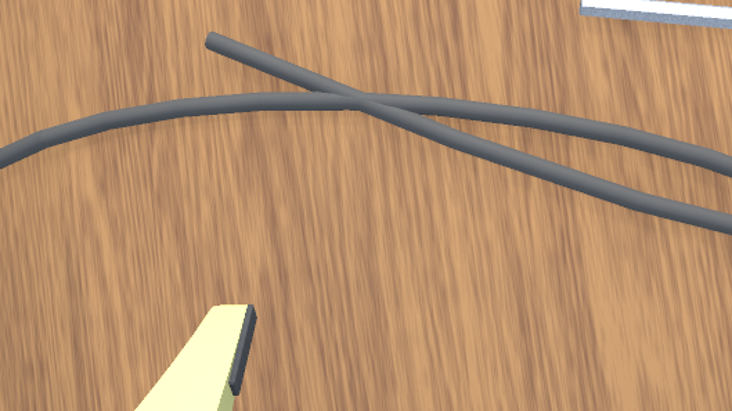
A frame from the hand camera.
<question>how much further forward from the jaw tips to the driver bit at (699, 14)
Reply in plain English.</question>
<answer>Ignoring sideways offset, the driver bit at (699, 14) is ahead of the fingertips along the gripper's axis by 3.4 inches.</answer>
<question>Relative to my gripper, is the driver bit at (699, 14) on the left or the right? Reply in plain English.</question>
<answer>From the hand's current position, the driver bit at (699, 14) is to the right.</answer>
<question>how much do we shift the wrist sideways to center the fingers on the surface at (314, 226)
Reply in plain English.</question>
<answer>The horizontal offset in the image from the tool tip to the surface at (314, 226) is 1.8 inches to the left.</answer>
<question>Along the approach direction, how far is the surface at (314, 226) past the fingertips? Reply in plain English.</question>
<answer>For the fingertips to be even with the surface at (314, 226), the arm must advance 2.1 inches.</answer>
